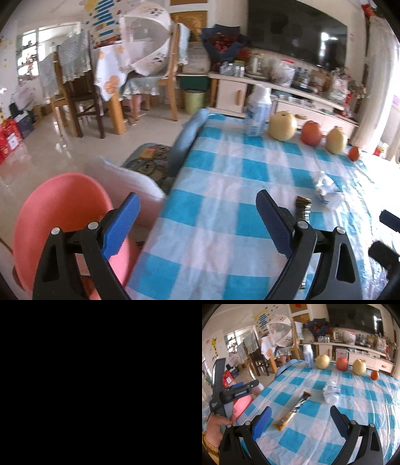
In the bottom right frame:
Not the length, the width: how wide is the upright white bottle at (308,357)? -> Approx. 5.2 centimetres
The upright white bottle at (308,357) — depth? -> Approx. 39.7 centimetres
Tell which is farther away: the blue checked tablecloth at (325,427) or the pink bin at (243,404). -> The pink bin
